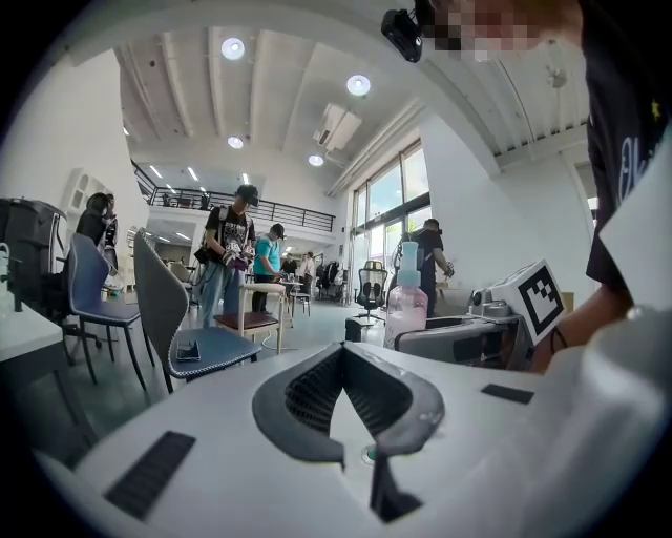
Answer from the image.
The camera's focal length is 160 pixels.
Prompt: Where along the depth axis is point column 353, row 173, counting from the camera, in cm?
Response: I'd estimate 520.2 centimetres.

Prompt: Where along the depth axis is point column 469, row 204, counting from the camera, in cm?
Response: I'd estimate 192.5 centimetres.

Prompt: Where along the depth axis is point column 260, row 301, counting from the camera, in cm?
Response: I'd estimate 228.8 centimetres.

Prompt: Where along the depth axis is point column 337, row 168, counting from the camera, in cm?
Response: I'd estimate 594.2 centimetres.

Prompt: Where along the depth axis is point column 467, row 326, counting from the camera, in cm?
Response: I'd estimate 12.0 centimetres.

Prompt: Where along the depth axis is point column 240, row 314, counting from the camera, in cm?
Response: I'd estimate 81.3 centimetres.

